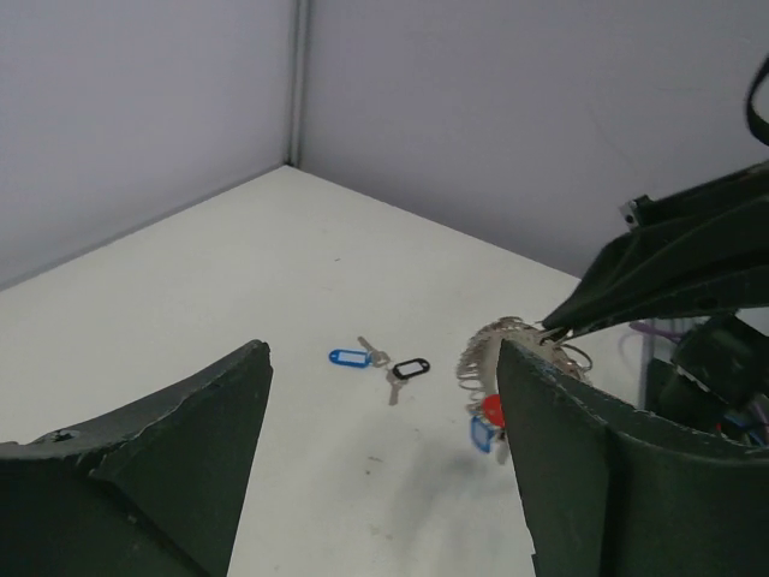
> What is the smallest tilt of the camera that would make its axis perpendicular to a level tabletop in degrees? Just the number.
54
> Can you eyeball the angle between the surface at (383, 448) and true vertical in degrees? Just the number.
90
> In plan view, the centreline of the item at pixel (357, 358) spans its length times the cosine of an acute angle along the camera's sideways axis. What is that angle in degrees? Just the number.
3
